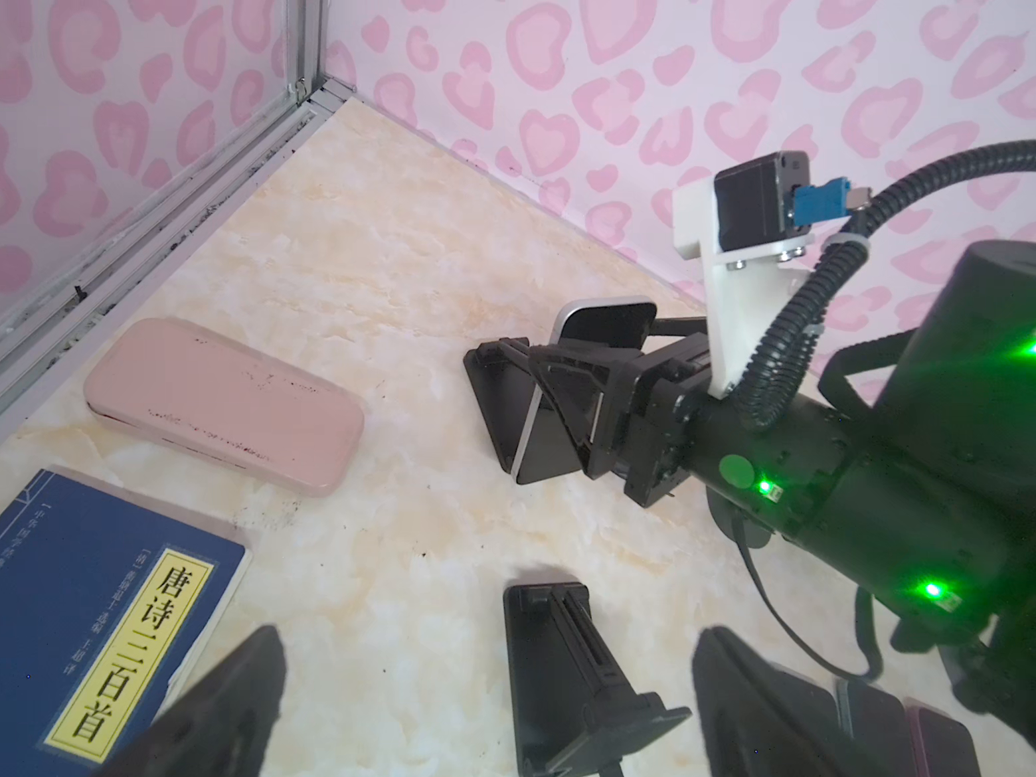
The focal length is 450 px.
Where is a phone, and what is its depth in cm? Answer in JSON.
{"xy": [874, 720], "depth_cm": 39.9}
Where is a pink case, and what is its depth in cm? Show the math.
Location: (180, 388)
Edges: (205, 459), (244, 346)
Apparent span = sqrt((244 - 205)^2 + (459 - 346)^2) = 120 px
Actual span: about 7.7 cm
Distance = focal length * actual span / apparent span = 450 * 7.7 / 120 = 28.9 cm
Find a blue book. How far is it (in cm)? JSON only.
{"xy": [38, 661], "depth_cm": 22.7}
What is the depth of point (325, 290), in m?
0.398
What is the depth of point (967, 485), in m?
0.142
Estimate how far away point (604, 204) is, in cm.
56.9
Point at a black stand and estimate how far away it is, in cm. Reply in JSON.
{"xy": [547, 623], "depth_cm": 33.0}
